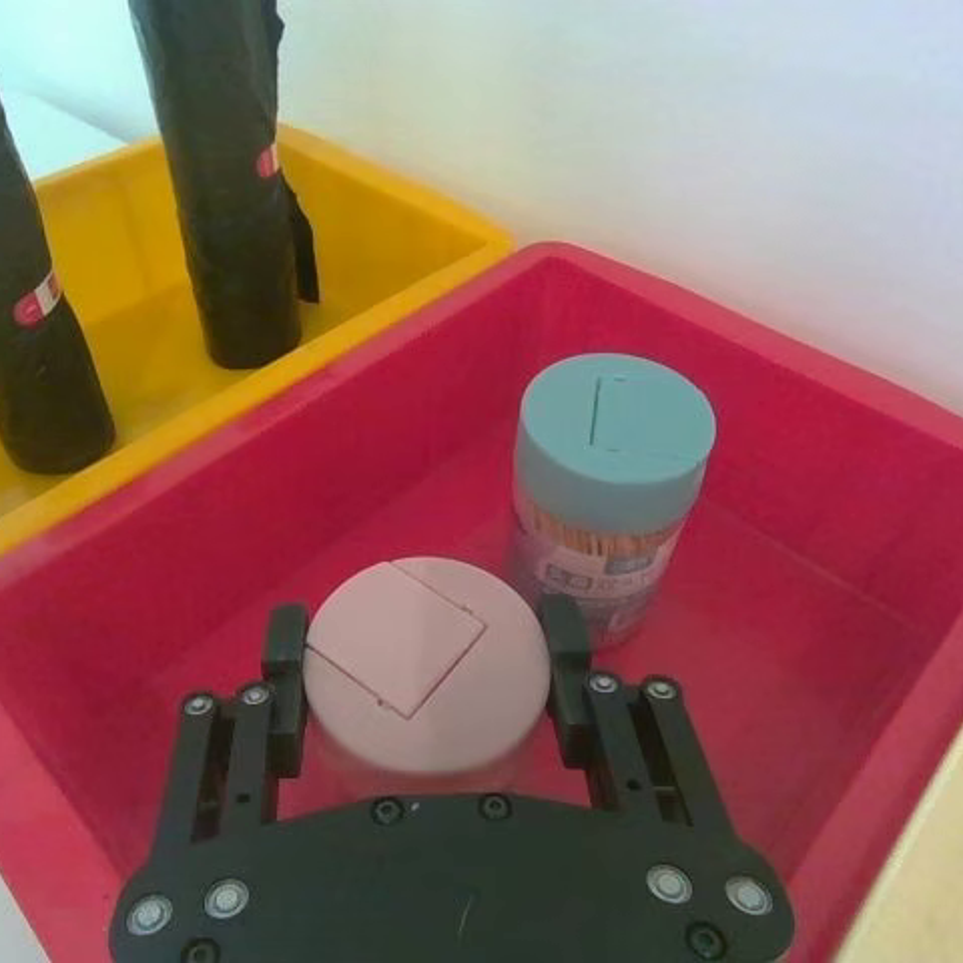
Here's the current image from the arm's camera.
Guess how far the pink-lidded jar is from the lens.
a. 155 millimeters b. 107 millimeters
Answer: a
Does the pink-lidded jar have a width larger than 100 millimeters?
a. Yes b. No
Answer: b
